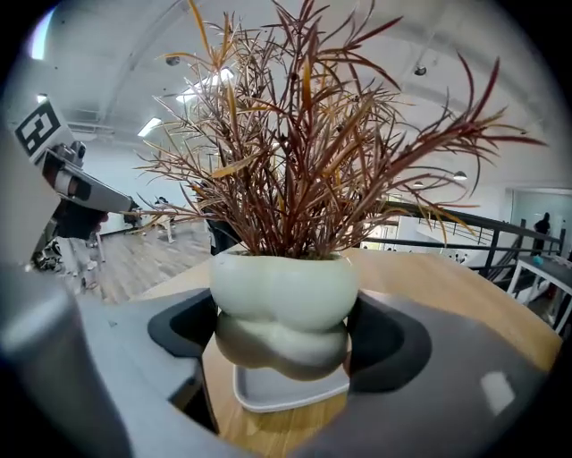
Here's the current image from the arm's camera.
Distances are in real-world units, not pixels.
Q: The point at column 168, row 218 to the point at column 392, row 241, how far?
A: Somewhere around 3.69 m.
Q: How far is the point at column 392, row 241 from me, looking through this camera?
A: Close to 0.73 m.
Q: Checking: how far is the point at column 168, row 218 from my camera right now?
A: I'd say 2.46 m.
